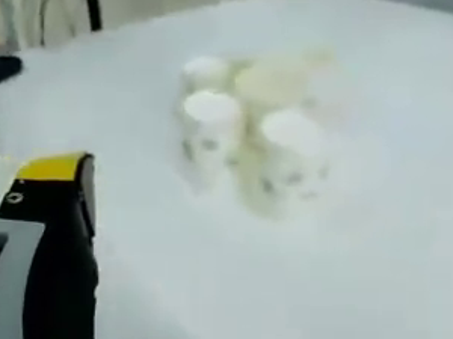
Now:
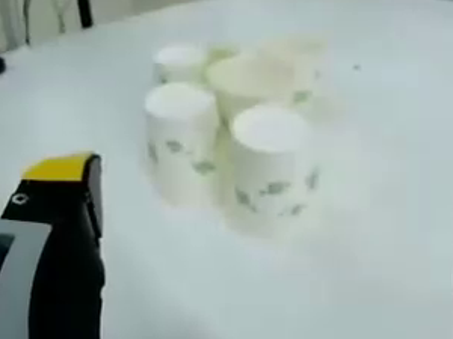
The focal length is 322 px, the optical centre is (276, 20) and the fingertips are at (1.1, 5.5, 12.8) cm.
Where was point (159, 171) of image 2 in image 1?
[194, 165]
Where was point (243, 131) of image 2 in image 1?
[272, 134]
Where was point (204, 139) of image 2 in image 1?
[233, 139]
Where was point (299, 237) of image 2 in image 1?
[312, 233]
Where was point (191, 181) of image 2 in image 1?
[222, 175]
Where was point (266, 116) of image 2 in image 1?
[290, 121]
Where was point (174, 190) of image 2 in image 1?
[204, 183]
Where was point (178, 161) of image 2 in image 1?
[213, 158]
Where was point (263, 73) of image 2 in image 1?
[281, 82]
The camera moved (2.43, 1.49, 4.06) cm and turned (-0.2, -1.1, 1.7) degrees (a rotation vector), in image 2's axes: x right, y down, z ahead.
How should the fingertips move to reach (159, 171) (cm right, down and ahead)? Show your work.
In image 1: (194, 165)
Lens distortion: too large to triangulate
Estimated depth ≈ 20.9 cm
Right of the camera ≈ -8.8 cm
Down from the camera ≈ 11.3 cm
From the fingertips = (right, down, depth) - fingertips = (-8.8, 11.3, 20.9) - (1.1, 5.5, 12.8) = (-9.9, 5.8, 8.1) cm
Between the fingers? no
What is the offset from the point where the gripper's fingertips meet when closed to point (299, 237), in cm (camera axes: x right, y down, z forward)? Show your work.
In image 1: (312, 233)
Lens distortion: too large to triangulate
Estimated depth ≈ 18.7 cm
Right of the camera ≈ 1.6 cm
Down from the camera ≈ 15.2 cm
From the fingertips = (right, down, depth) - fingertips = (1.6, 15.2, 18.7) - (1.1, 5.5, 12.8) = (0.5, 9.7, 5.9) cm
Between the fingers? no
